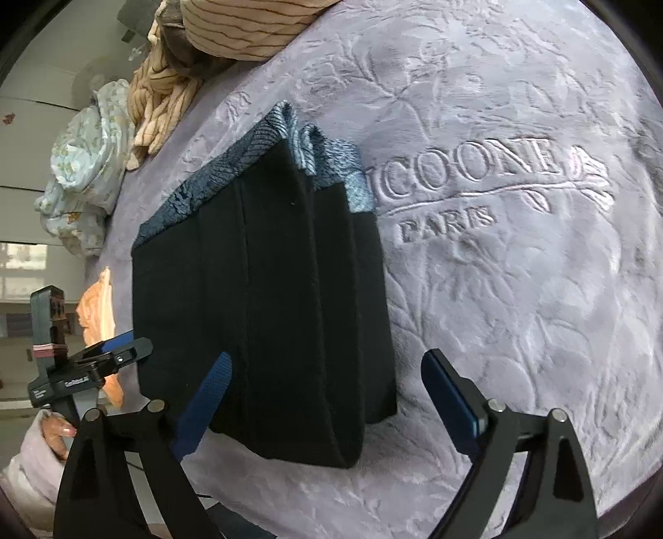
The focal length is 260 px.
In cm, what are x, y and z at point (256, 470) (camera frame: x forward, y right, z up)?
(17.7, -6.3, -16.8)

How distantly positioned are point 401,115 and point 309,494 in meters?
0.28

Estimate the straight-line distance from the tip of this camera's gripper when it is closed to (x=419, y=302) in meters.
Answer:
0.05

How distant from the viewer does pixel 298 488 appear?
0.511 feet

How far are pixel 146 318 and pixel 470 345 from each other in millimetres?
276

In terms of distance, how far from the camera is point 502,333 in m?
0.10

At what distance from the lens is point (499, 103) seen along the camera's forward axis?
0.10m

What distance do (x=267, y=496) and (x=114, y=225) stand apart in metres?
0.64

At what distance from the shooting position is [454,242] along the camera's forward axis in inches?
4.88

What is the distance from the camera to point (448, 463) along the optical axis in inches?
4.14

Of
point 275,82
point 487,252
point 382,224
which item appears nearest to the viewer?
point 487,252

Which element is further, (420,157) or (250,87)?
(250,87)

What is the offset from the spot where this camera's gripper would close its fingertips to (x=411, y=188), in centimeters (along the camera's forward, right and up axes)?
(0.8, 4.8, 9.2)

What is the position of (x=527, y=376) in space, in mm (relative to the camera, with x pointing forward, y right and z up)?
(93, 100, -47)

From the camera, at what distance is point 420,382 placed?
12.2cm

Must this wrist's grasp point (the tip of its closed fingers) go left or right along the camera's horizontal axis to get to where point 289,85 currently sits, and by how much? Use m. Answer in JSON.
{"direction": "left", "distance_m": 0.034}

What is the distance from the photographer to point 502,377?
3.94 inches

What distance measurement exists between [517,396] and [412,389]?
0.06m

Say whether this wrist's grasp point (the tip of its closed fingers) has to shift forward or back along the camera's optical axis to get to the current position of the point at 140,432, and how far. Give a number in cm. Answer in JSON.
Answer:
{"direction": "back", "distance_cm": 7.9}

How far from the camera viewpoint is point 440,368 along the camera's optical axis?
8.9 centimetres

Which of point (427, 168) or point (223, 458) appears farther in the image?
point (223, 458)

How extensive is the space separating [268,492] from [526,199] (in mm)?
295

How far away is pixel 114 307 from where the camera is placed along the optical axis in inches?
16.93

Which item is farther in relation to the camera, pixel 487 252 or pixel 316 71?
pixel 316 71

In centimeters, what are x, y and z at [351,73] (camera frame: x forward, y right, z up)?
(13.8, 1.7, 15.0)

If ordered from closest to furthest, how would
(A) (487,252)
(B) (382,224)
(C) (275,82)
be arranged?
(A) (487,252), (B) (382,224), (C) (275,82)

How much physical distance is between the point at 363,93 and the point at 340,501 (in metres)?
0.29
